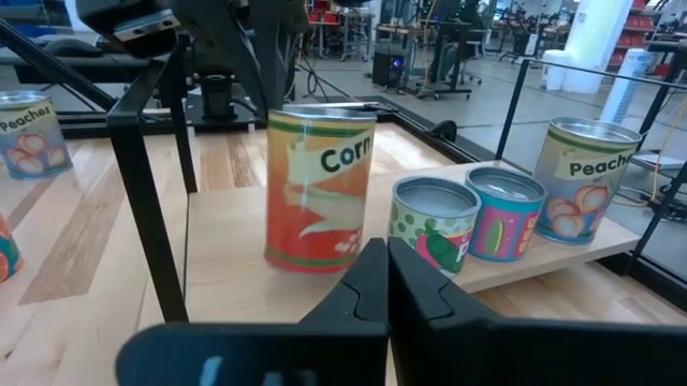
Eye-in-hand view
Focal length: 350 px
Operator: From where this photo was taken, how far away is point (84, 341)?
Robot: approximately 25.2 centimetres
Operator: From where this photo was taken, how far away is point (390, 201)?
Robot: approximately 36.6 centimetres
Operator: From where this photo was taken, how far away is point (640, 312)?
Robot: approximately 30.9 centimetres
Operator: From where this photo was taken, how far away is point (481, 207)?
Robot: approximately 27.7 centimetres
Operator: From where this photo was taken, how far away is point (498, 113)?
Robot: approximately 375.7 centimetres
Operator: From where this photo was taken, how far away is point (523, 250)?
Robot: approximately 29.1 centimetres
